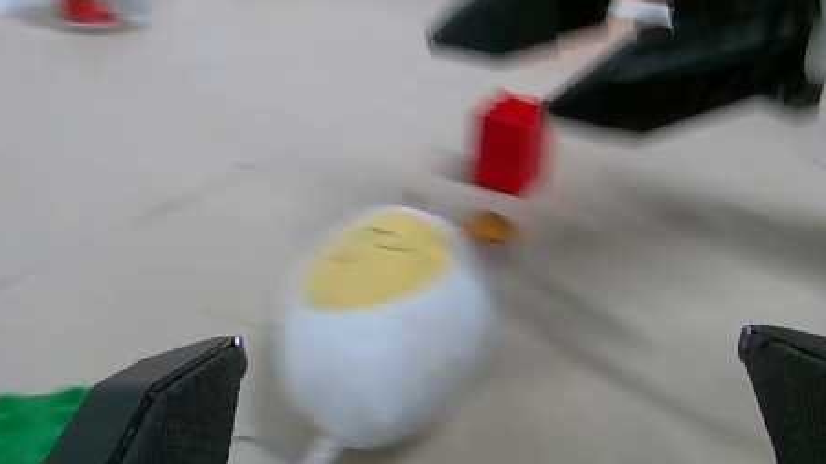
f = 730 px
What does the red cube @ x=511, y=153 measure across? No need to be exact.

About 3 cm.

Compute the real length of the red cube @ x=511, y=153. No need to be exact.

Roughly 5 cm at its longest.

